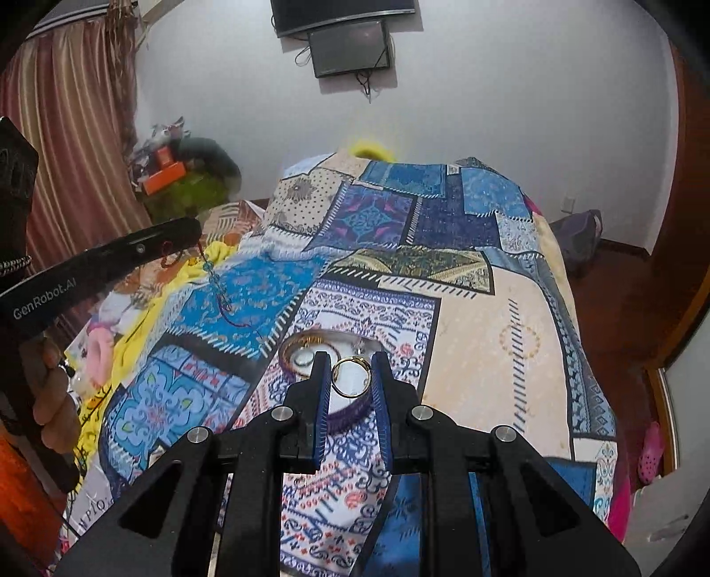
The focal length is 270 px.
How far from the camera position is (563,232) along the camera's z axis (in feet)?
3.43

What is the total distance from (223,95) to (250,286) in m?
1.65

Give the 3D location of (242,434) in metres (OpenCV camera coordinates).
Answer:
(-0.031, 0.043, 0.071)

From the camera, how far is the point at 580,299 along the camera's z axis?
38.38 inches

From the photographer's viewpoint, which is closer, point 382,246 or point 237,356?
point 237,356

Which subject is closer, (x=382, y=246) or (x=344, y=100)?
(x=382, y=246)

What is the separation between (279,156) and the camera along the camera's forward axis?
4.961ft

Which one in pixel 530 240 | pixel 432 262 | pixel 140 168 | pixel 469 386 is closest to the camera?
pixel 469 386

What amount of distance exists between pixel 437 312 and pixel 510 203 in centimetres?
49.2

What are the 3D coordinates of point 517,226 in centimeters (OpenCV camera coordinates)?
(39.6, -15.6, 53.2)

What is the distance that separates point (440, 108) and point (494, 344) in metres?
1.32

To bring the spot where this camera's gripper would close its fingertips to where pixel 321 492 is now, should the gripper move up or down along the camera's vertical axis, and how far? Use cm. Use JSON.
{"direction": "down", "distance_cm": 11.6}

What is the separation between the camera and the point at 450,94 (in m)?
1.02

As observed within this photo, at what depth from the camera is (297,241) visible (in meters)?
0.60

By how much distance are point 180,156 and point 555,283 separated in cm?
181.0

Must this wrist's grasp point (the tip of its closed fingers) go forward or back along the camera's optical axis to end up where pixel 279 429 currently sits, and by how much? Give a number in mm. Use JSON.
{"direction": "back", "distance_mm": 59}

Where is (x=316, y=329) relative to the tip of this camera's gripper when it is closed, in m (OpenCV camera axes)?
(-0.031, 0.000, 0.149)

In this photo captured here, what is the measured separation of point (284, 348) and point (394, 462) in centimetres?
20.5

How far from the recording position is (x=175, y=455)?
0.05m

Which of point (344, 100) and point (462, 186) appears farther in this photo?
point (344, 100)

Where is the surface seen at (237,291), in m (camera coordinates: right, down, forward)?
(-0.164, -0.003, 0.394)

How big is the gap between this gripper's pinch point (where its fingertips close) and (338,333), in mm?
148

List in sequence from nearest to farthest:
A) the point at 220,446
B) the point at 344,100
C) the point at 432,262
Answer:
1. the point at 220,446
2. the point at 432,262
3. the point at 344,100

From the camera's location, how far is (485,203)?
607 millimetres

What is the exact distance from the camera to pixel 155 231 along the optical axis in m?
0.10

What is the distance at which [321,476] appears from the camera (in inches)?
7.21

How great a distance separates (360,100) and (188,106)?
1236 mm
